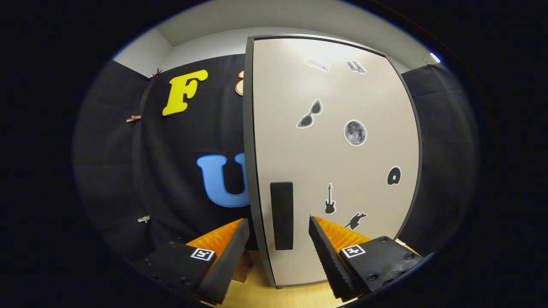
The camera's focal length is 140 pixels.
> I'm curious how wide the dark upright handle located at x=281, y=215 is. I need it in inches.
Approx. 1.3 in.
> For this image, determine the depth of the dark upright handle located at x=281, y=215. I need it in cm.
Approx. 20.9 cm.
